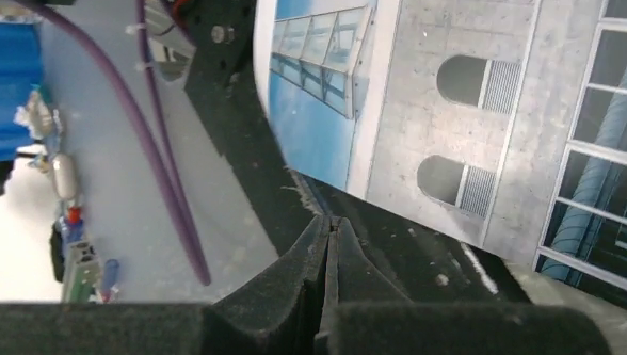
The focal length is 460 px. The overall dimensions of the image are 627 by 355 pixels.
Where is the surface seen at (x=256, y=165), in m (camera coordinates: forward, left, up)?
(0.282, 0.034, 0.007)

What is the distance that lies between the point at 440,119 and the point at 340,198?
3.00 inches

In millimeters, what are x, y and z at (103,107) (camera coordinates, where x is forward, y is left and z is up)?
(490, 214, 72)

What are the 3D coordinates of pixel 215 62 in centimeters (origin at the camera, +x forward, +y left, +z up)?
(29.2, 6.0, 7.2)

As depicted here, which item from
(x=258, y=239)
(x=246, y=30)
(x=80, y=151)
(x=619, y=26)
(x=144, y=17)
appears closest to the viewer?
(x=619, y=26)

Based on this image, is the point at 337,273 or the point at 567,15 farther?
the point at 567,15

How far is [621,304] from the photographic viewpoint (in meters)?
0.139

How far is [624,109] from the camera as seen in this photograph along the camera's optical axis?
125 millimetres

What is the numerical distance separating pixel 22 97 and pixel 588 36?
2.449ft

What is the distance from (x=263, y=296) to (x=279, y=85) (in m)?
0.178

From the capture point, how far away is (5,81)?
0.659 m

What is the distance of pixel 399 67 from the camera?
0.609ft

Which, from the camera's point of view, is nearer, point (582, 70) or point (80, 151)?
point (582, 70)

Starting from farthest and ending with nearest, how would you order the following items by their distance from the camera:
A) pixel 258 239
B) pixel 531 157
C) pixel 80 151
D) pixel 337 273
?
pixel 80 151, pixel 258 239, pixel 531 157, pixel 337 273

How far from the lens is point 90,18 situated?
1.534 ft

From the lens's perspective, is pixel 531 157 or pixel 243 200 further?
pixel 243 200

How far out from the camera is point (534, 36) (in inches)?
5.54

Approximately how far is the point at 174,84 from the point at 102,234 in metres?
0.304

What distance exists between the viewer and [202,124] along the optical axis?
1.082ft

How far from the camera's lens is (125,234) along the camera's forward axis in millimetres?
508

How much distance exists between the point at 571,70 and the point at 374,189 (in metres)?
0.097

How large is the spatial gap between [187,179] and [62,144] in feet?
1.253

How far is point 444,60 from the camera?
0.169 meters
